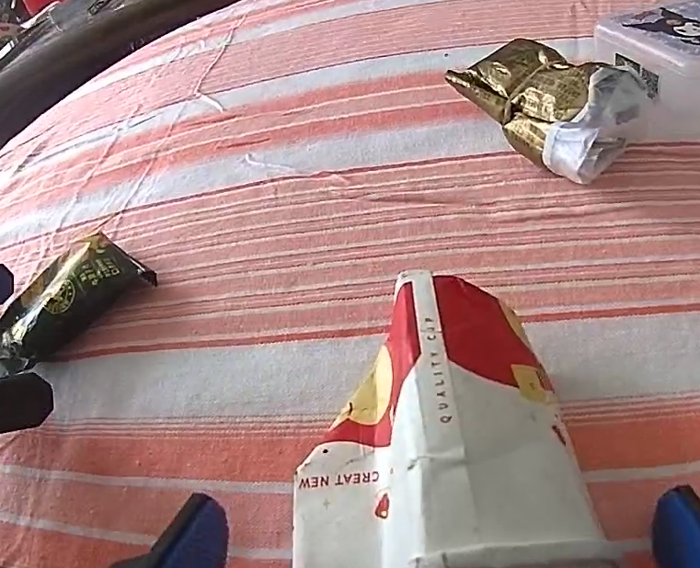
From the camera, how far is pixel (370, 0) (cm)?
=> 37.0
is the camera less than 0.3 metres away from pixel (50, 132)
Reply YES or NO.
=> NO
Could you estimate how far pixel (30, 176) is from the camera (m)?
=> 0.335
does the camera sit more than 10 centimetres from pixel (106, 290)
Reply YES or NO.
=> YES
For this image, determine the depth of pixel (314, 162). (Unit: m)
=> 0.230
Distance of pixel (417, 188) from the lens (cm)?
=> 19.9
